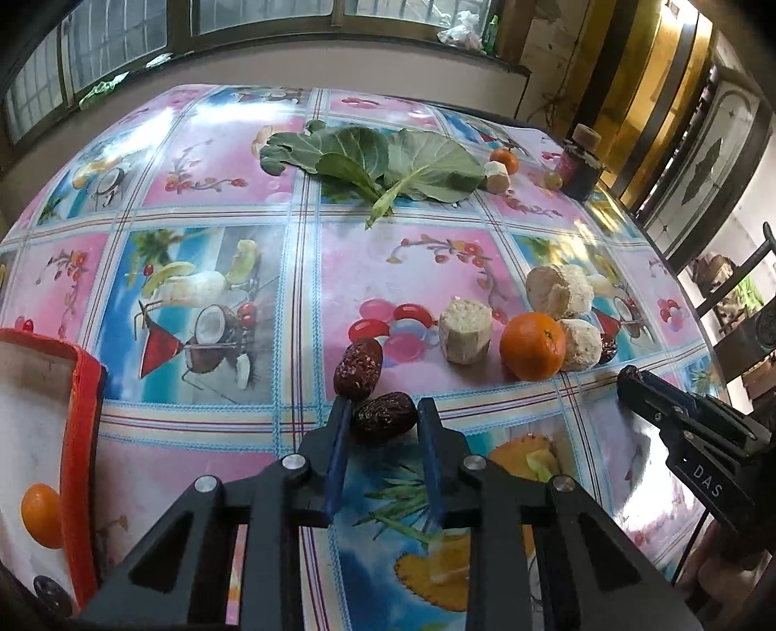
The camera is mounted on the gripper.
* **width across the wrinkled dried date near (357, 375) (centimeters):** 1.7
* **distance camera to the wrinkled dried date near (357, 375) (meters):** 0.116
